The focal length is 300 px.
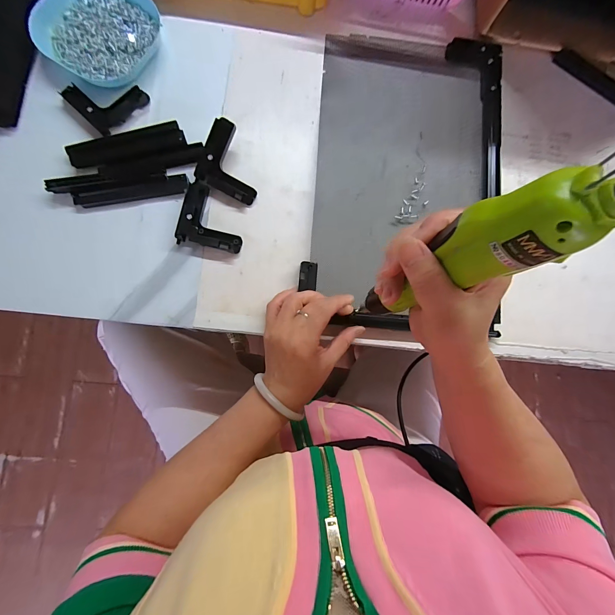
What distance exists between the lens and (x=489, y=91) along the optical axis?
0.414m

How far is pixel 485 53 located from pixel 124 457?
1389 millimetres

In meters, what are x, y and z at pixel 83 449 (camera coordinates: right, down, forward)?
(-0.750, 0.477, 1.012)

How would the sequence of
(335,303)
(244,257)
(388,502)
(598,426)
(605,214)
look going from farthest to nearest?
(598,426) > (244,257) > (335,303) > (388,502) > (605,214)

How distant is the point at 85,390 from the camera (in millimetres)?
1017

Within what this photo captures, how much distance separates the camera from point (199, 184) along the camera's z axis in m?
0.363

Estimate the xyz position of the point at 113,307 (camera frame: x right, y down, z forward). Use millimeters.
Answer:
(-224, 0, 348)

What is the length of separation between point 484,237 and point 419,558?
0.683 feet

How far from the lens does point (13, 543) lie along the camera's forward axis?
0.962 m

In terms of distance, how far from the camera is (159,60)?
376mm

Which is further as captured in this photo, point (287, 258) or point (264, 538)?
point (287, 258)

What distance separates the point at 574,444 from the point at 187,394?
58.82 inches

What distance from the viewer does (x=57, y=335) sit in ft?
3.260

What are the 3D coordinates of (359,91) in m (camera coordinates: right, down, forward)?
(0.070, -0.291, 0.406)

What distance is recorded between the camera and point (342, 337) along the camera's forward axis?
342 mm

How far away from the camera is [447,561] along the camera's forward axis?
0.649 feet

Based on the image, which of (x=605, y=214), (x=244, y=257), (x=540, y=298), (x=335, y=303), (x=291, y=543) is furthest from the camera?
(x=540, y=298)

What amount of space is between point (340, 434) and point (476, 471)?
15.2cm

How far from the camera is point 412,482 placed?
24.8cm

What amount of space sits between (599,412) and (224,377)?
1.439 m

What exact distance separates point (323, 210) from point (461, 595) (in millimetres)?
361

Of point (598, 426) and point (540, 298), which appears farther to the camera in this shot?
point (598, 426)

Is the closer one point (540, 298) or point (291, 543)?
point (291, 543)
